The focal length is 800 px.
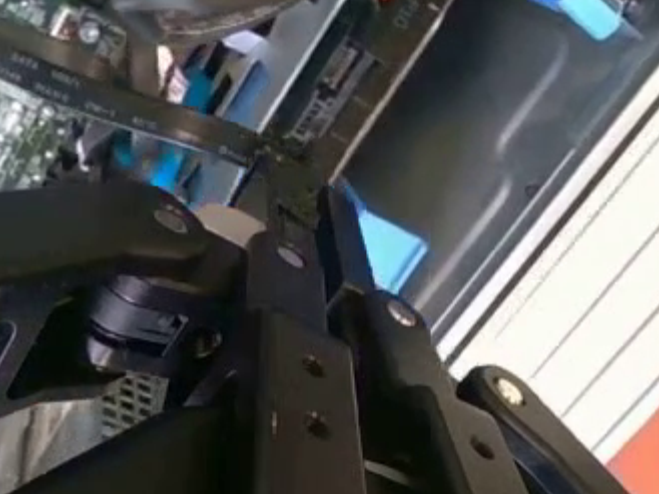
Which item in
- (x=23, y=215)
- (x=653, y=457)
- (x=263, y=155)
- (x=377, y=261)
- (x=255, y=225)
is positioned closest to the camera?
(x=23, y=215)

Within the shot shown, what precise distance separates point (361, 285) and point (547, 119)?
11.5 cm

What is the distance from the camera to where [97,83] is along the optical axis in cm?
14.7

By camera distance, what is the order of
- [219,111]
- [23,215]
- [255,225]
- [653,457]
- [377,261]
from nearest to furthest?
[23,215] < [255,225] < [377,261] < [219,111] < [653,457]

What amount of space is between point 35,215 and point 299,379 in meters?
0.038

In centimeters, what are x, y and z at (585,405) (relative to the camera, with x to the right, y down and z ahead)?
(15.3, 9.5, 48.5)

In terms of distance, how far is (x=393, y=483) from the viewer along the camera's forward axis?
0.092m

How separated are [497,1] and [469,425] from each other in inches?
7.67

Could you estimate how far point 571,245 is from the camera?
0.424 metres

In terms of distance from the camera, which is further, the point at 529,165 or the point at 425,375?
the point at 529,165

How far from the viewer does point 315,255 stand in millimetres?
129

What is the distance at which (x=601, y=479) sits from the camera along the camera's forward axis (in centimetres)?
10.9

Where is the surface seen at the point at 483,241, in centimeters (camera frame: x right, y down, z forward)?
(4.2, -0.2, 22.1)

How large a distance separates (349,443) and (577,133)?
0.147 metres

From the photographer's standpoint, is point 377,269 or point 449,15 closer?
point 377,269

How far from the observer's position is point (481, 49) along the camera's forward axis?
10.18 inches

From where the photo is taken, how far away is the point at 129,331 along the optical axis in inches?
4.16

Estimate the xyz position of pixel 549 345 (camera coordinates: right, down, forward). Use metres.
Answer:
(0.123, 0.055, 0.454)

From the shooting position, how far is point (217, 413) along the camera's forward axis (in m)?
0.089

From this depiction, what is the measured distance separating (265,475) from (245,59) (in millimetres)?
179

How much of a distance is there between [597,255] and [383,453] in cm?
35.6

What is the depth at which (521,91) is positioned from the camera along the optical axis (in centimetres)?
23.6

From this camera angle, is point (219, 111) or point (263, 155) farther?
point (219, 111)
